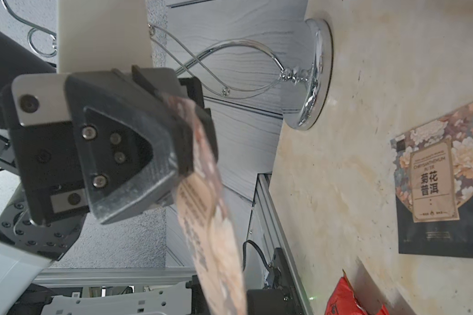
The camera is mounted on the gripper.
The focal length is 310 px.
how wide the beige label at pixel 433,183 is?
roughly 33 mm

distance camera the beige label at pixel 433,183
roughly 216 mm

